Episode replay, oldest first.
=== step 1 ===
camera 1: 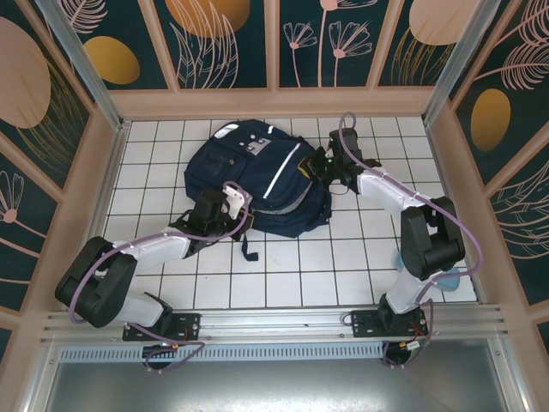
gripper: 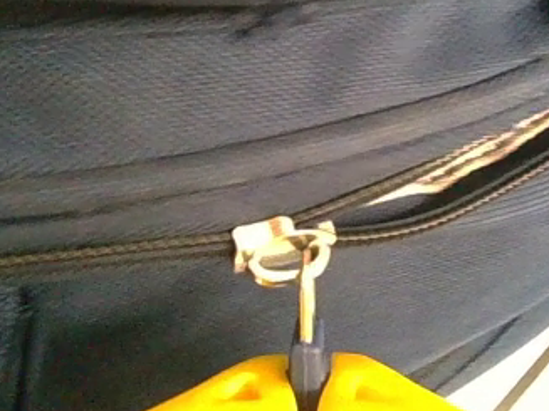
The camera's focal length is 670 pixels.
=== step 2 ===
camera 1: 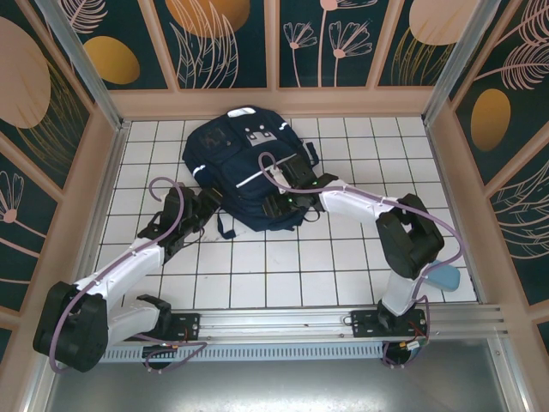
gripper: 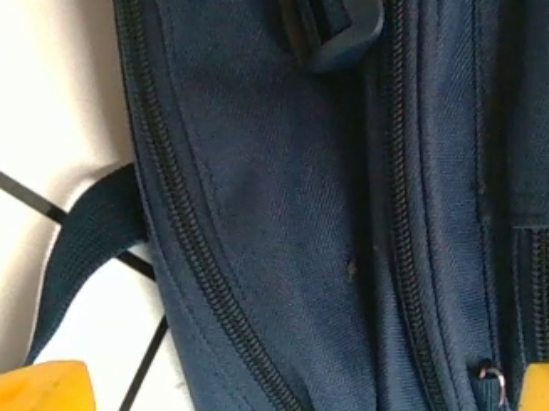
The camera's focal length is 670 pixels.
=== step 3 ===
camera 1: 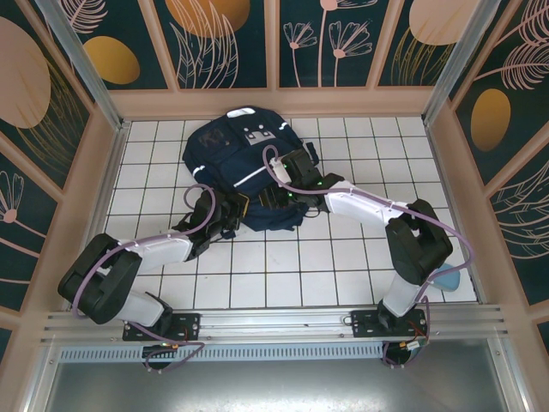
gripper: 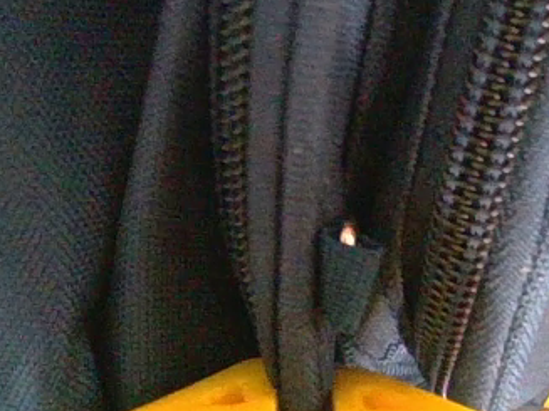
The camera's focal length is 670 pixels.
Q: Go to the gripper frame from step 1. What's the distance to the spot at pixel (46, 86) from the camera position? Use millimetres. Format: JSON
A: {"answer_mm": 72}
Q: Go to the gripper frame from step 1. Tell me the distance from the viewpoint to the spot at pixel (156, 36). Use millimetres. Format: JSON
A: {"answer_mm": 73}
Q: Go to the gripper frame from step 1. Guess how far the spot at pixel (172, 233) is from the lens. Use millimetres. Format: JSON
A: {"answer_mm": 89}
